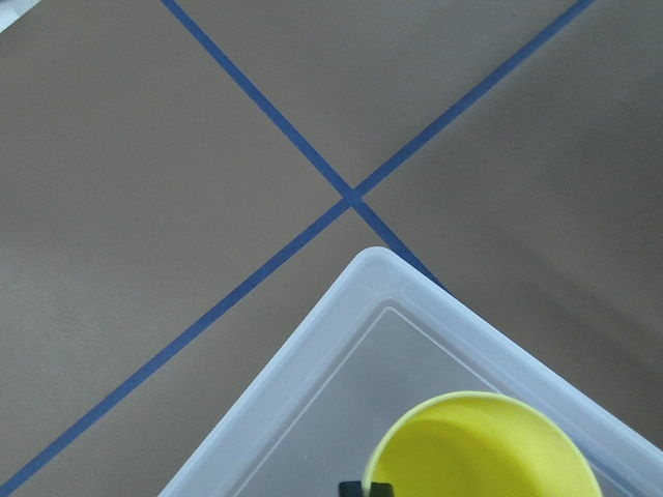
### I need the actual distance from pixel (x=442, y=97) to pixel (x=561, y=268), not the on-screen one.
~16.4 centimeters

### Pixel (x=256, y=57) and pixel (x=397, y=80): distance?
~13.0 centimeters

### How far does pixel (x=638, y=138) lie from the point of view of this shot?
~35.8 centimeters

